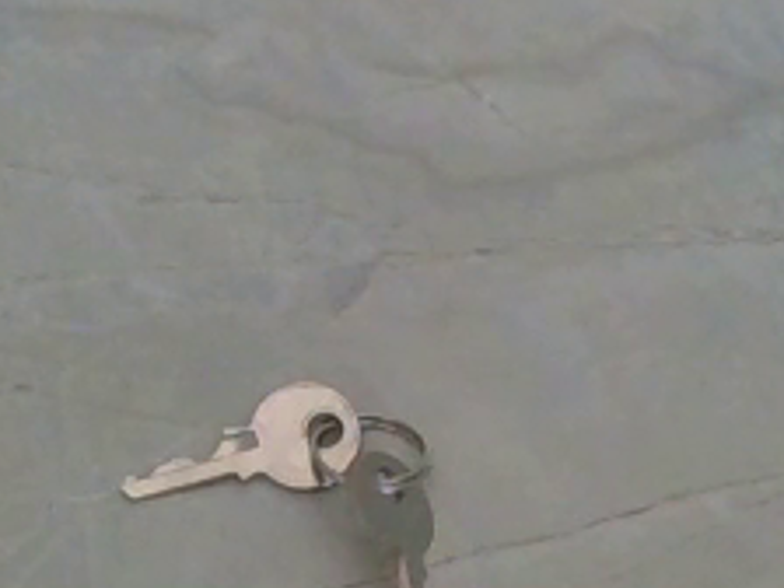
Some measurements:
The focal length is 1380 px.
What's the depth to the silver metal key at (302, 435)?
7.0 inches

